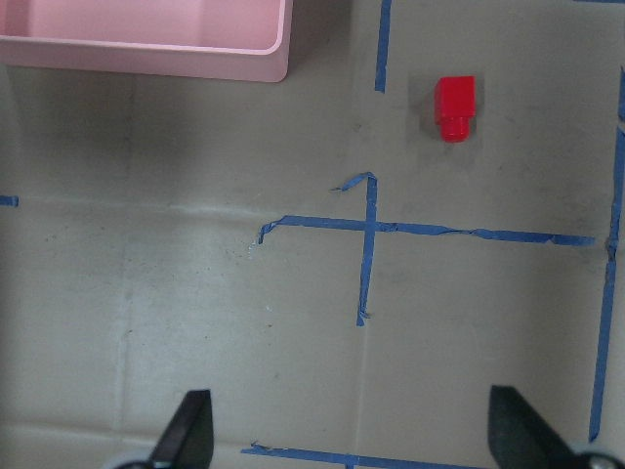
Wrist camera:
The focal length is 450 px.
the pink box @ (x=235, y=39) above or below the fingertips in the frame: above
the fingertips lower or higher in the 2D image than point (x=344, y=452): higher
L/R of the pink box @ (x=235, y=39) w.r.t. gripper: left
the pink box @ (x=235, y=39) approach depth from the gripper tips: 32.6 cm
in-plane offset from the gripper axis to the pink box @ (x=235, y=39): left: 9.3 cm, up: 22.1 cm
